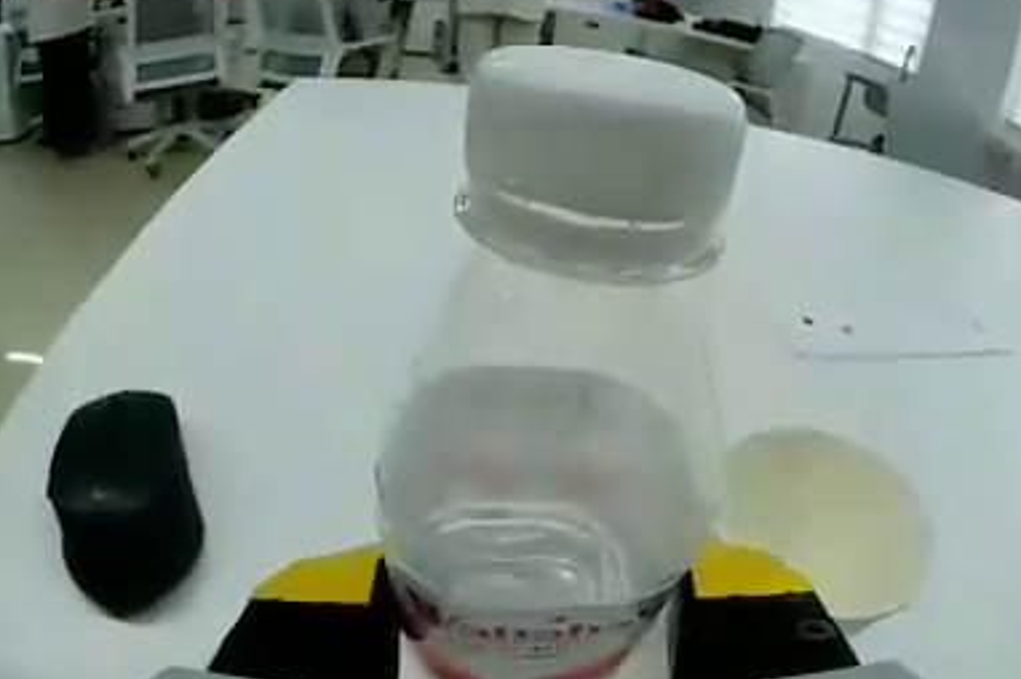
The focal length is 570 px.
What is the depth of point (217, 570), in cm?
16.5
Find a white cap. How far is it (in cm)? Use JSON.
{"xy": [600, 153], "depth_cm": 5.2}
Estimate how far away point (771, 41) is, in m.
2.831
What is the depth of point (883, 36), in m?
2.848
